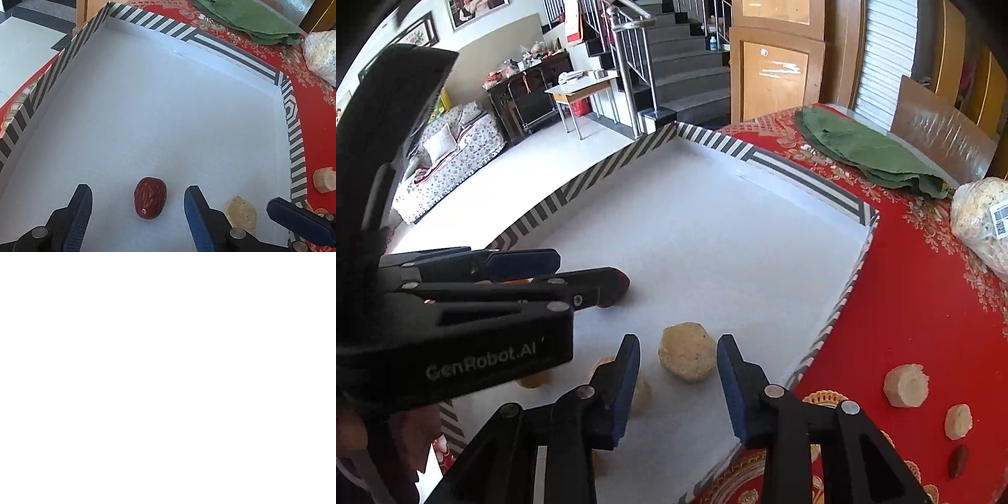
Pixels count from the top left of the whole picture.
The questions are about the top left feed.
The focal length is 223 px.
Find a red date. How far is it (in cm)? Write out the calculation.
Position in the image: (150, 197)
Edges: (150, 176), (150, 219)
Span in pixels = 219 - 176 = 43 px
Actual span ≈ 2.9 cm
Depth = focal length * actual span / span in pixels = 223 * 2.9 / 43 = 15.0 cm
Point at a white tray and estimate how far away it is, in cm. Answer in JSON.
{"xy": [140, 104], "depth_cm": 19.2}
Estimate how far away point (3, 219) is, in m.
0.126
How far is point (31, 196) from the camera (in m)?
0.138
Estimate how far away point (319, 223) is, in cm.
9.8
